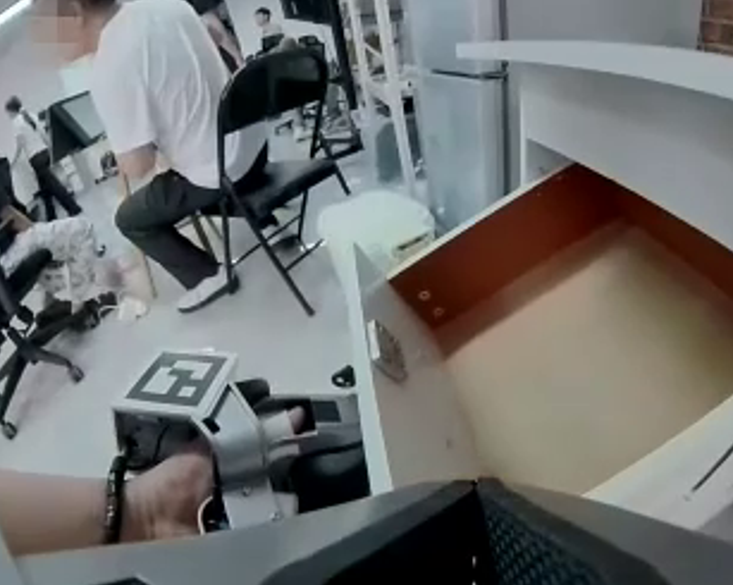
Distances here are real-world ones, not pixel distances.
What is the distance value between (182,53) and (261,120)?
30.0cm

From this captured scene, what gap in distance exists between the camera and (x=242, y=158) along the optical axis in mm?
1115

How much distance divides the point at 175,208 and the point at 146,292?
62.1 cm

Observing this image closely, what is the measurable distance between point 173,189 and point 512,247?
1177 mm

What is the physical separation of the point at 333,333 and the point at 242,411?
95.1cm

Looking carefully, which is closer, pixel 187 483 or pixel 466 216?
pixel 187 483

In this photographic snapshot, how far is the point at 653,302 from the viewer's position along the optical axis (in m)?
0.258

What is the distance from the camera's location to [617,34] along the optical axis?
0.469 m

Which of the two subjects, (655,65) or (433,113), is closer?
(655,65)

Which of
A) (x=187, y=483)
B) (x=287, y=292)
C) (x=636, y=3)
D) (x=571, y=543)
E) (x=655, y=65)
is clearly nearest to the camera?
(x=571, y=543)

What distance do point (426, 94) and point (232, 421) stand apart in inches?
33.49

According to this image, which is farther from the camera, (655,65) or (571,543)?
(655,65)

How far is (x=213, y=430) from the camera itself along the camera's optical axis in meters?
0.202

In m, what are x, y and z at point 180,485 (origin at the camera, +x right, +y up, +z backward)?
(-0.106, -0.101, -0.185)

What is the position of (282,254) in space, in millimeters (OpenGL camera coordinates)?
(-356, 160, -1589)

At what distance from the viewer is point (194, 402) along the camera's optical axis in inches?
8.35

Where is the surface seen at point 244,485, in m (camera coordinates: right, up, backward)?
(-0.070, -0.102, -0.187)

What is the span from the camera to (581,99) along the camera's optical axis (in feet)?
0.686

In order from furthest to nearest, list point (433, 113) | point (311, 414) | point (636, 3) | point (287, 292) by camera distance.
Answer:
point (287, 292)
point (433, 113)
point (636, 3)
point (311, 414)

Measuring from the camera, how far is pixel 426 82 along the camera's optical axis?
0.787m

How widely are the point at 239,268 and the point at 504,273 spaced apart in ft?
4.716

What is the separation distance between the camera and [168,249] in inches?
52.96

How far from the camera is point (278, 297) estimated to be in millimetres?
1387
